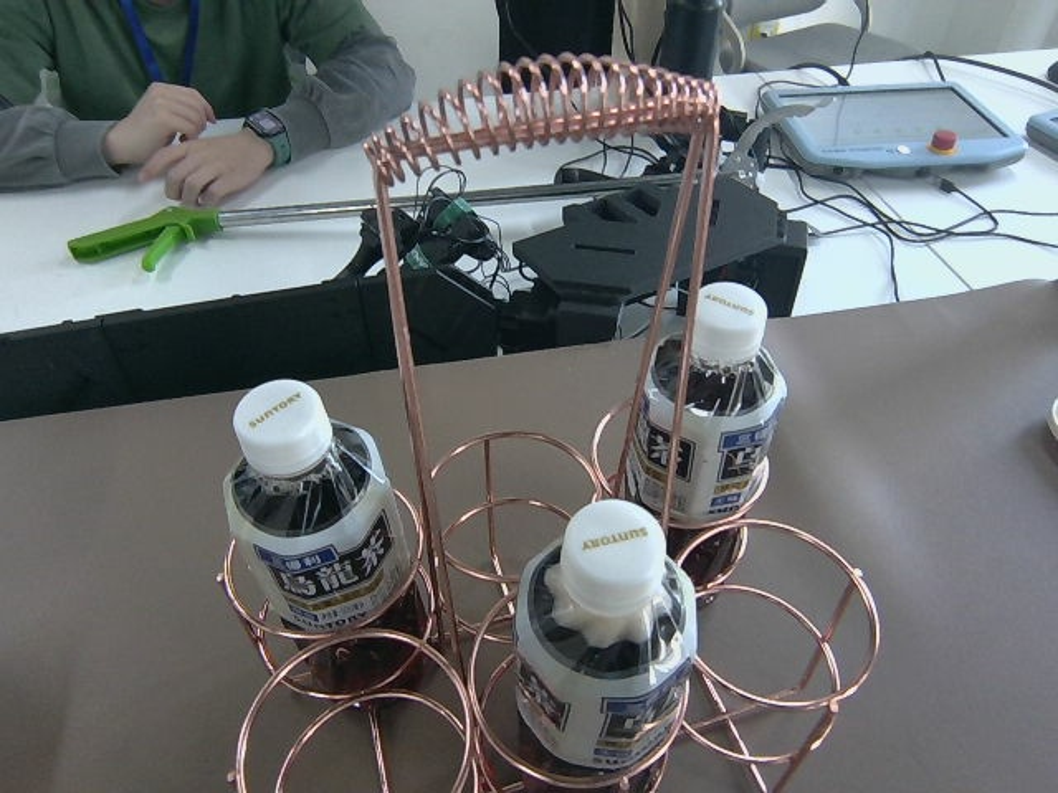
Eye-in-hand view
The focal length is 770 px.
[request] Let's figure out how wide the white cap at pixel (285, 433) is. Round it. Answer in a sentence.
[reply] In reality, the white cap at pixel (285, 433) is 3 centimetres wide.
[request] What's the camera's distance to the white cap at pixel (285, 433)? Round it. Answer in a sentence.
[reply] The white cap at pixel (285, 433) lies at roughly 27 centimetres from the camera.
